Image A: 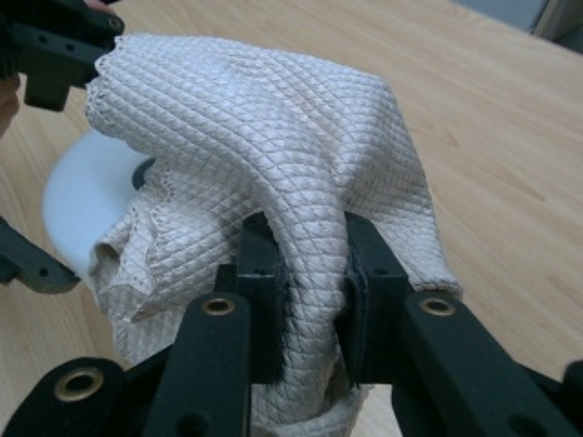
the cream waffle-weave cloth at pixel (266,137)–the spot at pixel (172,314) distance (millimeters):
49
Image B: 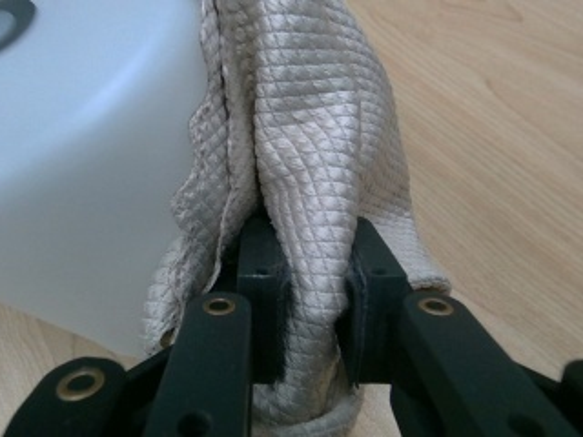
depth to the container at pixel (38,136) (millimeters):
60
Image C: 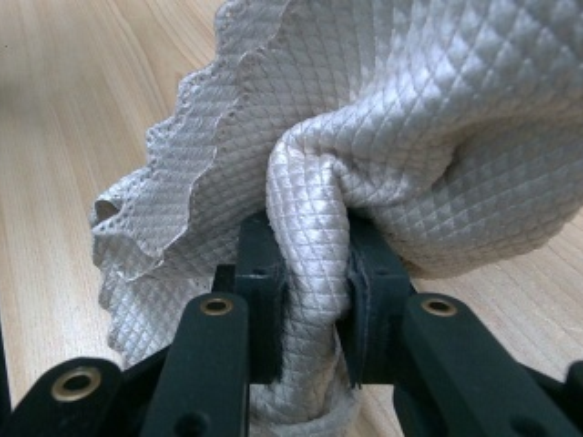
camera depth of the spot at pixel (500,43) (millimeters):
55
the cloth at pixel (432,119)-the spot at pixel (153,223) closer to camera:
cloth at pixel (432,119)
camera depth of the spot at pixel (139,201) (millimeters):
105
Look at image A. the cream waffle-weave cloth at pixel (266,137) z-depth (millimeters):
80
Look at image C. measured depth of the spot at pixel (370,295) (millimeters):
72
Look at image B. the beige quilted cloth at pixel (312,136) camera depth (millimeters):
78
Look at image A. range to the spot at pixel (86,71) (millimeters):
172
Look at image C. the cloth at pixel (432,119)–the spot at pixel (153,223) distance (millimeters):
72
